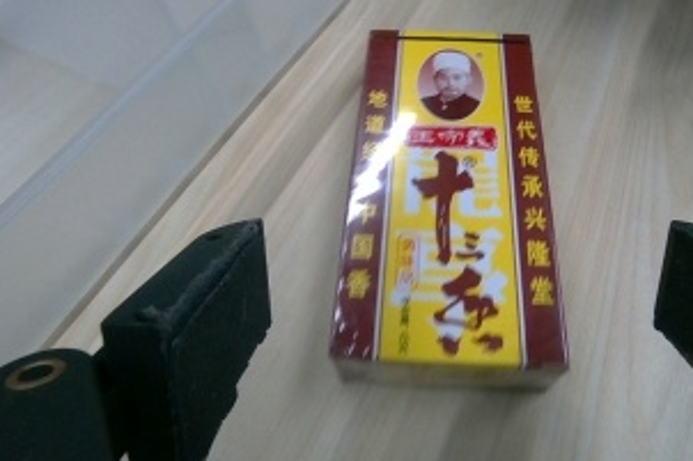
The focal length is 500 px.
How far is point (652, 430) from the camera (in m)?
0.135
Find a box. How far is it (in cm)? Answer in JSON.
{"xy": [448, 317], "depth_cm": 12.5}
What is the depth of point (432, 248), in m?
0.134
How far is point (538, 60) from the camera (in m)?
0.209
